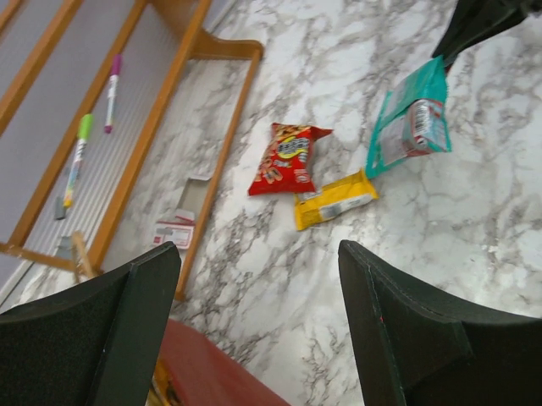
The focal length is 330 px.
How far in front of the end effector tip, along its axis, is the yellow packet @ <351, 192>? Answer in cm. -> about 23.8 centimeters
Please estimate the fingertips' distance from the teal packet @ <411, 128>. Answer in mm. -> about 259 millimeters
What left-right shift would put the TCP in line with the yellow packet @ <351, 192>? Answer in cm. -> right: 11.9 centimeters
